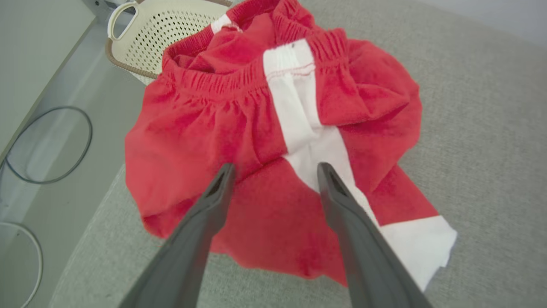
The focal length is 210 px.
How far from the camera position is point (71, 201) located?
1.634 feet

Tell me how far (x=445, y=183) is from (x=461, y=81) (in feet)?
0.277

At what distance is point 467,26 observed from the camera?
16.7cm

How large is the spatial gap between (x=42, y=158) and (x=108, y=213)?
0.652m

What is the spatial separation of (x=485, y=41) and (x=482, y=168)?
0.376ft

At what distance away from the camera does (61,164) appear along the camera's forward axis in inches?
20.97

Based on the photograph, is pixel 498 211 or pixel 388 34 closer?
pixel 498 211

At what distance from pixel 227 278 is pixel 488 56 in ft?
0.822

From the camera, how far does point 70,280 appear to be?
120mm

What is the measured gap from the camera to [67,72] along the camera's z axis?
64.5cm

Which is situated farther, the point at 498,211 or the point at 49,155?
the point at 49,155

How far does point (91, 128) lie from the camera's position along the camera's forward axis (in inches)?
22.21

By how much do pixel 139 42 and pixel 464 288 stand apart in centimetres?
69.3

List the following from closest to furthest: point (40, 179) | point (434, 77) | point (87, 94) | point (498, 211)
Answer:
point (498, 211)
point (434, 77)
point (40, 179)
point (87, 94)

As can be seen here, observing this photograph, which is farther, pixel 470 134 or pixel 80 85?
pixel 80 85

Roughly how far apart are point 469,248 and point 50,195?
785 mm

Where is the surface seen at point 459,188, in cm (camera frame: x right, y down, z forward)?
(11.5, 2.5, 12.3)

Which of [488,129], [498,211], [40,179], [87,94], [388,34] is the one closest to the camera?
[498,211]

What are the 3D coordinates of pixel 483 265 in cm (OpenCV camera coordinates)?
(11.1, 6.1, 10.0)

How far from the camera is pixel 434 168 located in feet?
0.426

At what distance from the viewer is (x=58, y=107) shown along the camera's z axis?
599 mm

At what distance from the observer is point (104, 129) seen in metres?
0.561

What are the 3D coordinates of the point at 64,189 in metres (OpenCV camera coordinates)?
(-0.525, 0.106, 0.510)
